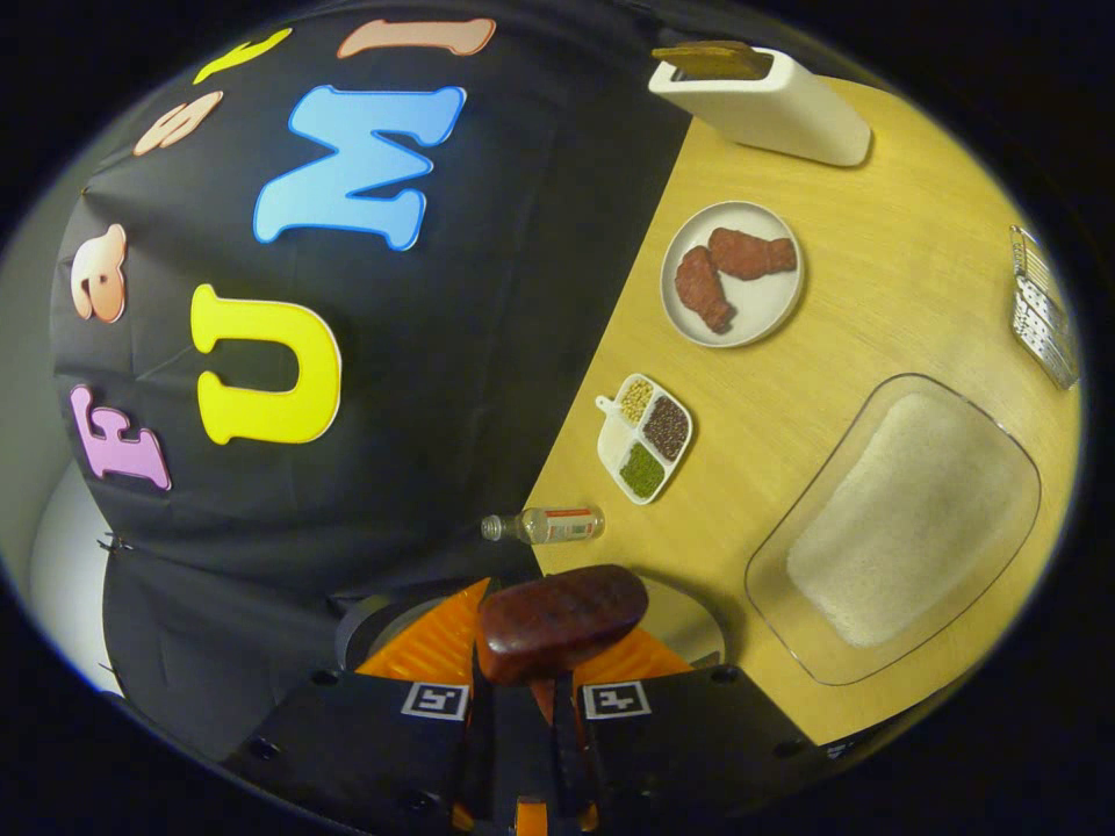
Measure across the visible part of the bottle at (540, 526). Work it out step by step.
Real size ~ 20.6 cm
Edge pixels: (480, 528), (602, 525)
Size in the image = sqrt((602 - 480)**2 + (528 - 525)**2) = 122 px
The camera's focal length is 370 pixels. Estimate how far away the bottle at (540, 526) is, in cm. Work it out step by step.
Depth = focal length * real size / size in the image = 370 * 20.6 / 122 = 62.5 cm
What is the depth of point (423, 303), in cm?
60.0
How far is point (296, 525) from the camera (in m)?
0.798
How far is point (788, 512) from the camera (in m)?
0.299
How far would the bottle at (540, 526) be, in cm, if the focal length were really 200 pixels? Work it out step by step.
Depth = focal length * real size / size in the image = 200 * 20.6 / 122 = 33.8 cm
